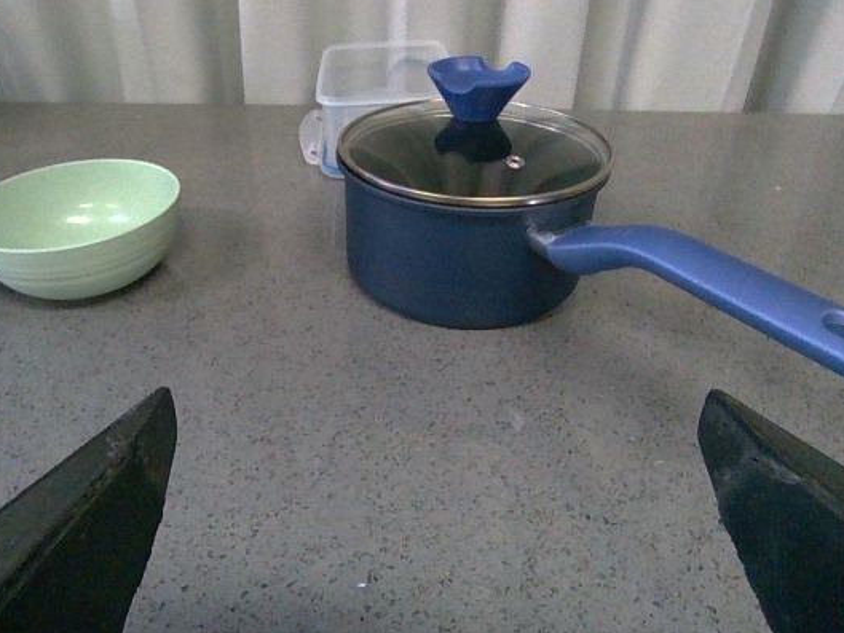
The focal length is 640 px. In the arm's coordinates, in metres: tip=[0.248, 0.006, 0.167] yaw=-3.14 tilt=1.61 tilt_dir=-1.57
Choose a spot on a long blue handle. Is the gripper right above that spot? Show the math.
Long blue handle: pixel (828, 334)
Where the gripper would land: below the picture
Offset right in the picture ≈ 0.155 m
Offset up in the picture ≈ 0.115 m
Picture right, in the arm's axes = (cos(yaw), sin(yaw)) = (cos(-3.14), sin(-3.14)) = (-1.000, -0.002)
Picture up, in the arm's axes = (-sin(yaw), cos(yaw)) = (0.002, -1.000)
Move = offset right · picture right + offset up · picture up = 0.155 · (-1.000, -0.002) + 0.115 · (0.002, -1.000) = (-0.155, -0.115) m
New position = tip + move = (0.248, 0.006) + (-0.155, -0.115) = (0.093, -0.109) m
Length of the move = √((-0.155)² + (-0.115)²) = 0.193 m
Lined up (within 0.02 m)? 0.193 ≥ 0.02, so no
